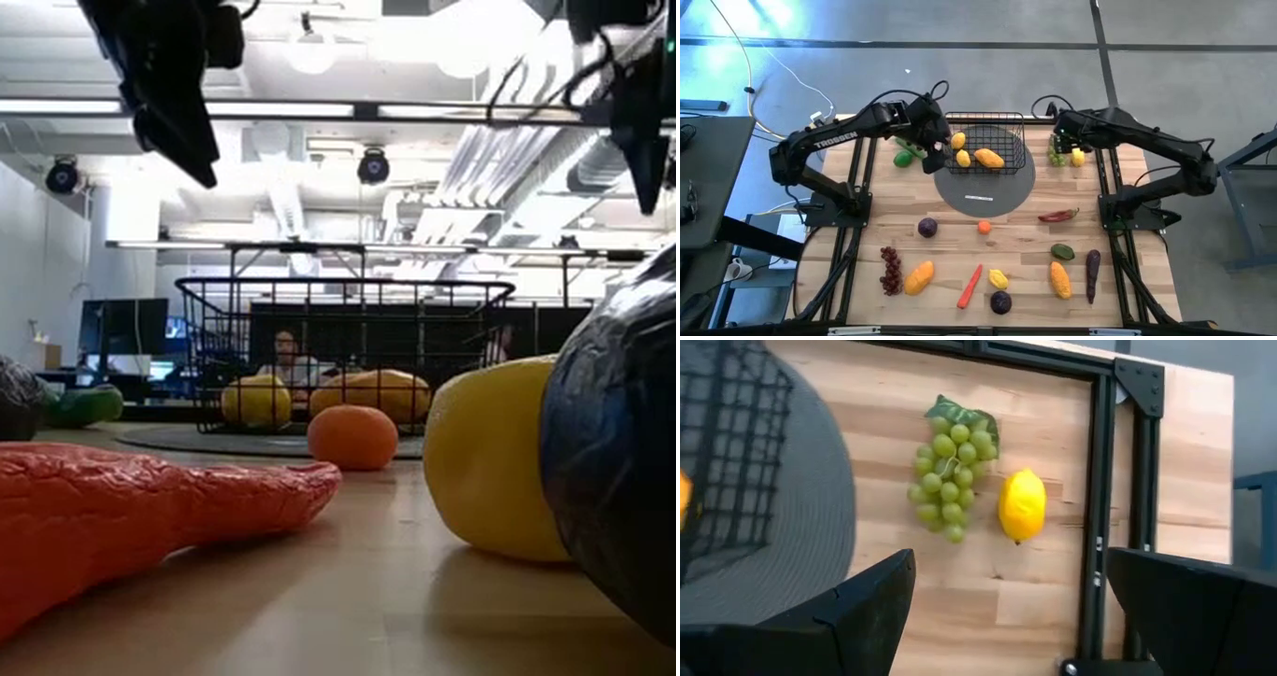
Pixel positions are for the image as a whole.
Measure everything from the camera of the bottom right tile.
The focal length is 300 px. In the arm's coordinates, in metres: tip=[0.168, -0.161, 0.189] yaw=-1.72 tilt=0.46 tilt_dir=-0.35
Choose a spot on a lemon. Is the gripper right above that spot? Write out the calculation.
Lemon: at (1022, 506)
Going straight down, the gripper lands at: (976, 544)
Error right in the picture ≈ 0.040 m
Error up in the picture ≈ 0.037 m
Picture right, in the arm's axes = (cos(yaw), sin(yaw)) = (cos(-1.72), sin(-1.72)) = (-0.149, -0.989)
Picture up, in the arm's axes = (-sin(yaw), cos(yaw)) = (0.989, -0.149)
Move = error right × picture right + error up × picture up = 0.040 × (-0.149, -0.989) + 0.037 × (0.989, -0.149) = (0.031, -0.045) m
Target = tip + move = (0.168, -0.161) + (0.031, -0.045) = (0.199, -0.206) m
Distance to move = √(0.031² + (-0.045)²) = 0.055 m
Lined up (within 0.02 m)? 0.055 ≥ 0.02, so no
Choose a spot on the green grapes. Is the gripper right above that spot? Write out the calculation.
Green grapes: at (951, 476)
Going straight down, the gripper lands at: (976, 544)
Error right in the picture ≈ -0.026 m
Error up in the picture ≈ 0.064 m
Picture right, in the arm's axes = (cos(yaw), sin(yaw)) = (cos(-1.72), sin(-1.72)) = (-0.149, -0.989)
Picture up, in the arm's axes = (-sin(yaw), cos(yaw)) = (0.989, -0.149)
Move = error right × picture right + error up × picture up = -0.026 × (-0.149, -0.989) + 0.064 × (0.989, -0.149) = (0.067, 0.016) m
Target = tip + move = (0.168, -0.161) + (0.067, 0.016) = (0.235, -0.145) m
Distance to move = √(0.067² + 0.016²) = 0.069 m
Lined up (within 0.02 m)? 0.069 ≥ 0.02, so no
